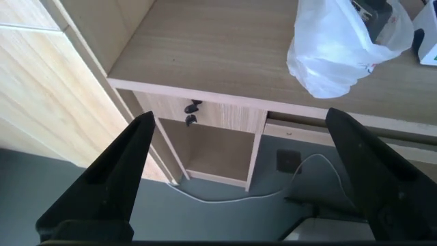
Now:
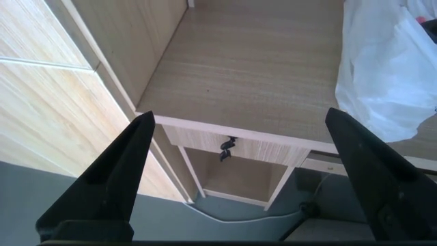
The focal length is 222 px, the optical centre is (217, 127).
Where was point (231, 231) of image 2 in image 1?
[213, 210]
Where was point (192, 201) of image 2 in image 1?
[176, 183]
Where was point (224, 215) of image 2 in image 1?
[207, 195]
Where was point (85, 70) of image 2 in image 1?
[54, 31]
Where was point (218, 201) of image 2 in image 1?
[202, 183]
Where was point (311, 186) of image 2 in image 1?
[290, 167]
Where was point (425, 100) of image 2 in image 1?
[347, 54]
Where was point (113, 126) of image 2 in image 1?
[89, 94]
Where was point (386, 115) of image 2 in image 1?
[320, 71]
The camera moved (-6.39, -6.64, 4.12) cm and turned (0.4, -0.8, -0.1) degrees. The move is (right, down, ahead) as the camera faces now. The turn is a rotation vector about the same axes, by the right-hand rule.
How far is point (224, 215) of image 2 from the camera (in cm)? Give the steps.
In image 1: (207, 195)
Lens distortion: small
Corrected for the turn = (207, 195) rotated by (-0.4, 0.8, 0.1) degrees = (210, 197)
Disparity in y = 197 - 215 = -18 px
Pixels from centre = 197 - 127 = 70 px
Depth = (focal length · move down - pixels from centre · move ahead) / disparity = (222 · (-6.64) - 70 · 4.12) / (-18) = (-1474.08 - 288.4) / (-18) = -1762.48 / (-18) = 97.9 cm
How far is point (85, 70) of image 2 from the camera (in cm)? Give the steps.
In image 1: (54, 31)
Lens distortion: small
Corrected for the turn = (54, 31) rotated by (-0.4, 0.8, 0.1) degrees = (59, 34)
Disparity in y = 34 - 70 = -36 px
Pixels from centre = 34 - 127 = -93 px
Depth = (focal length · move down - pixels from centre · move ahead) / disparity = (222 · (-6.64) - (-93) · 4.12) / (-36) = (-1474.08 - (-383.16)) / (-36) = -1090.92 / (-36) = 30.3 cm
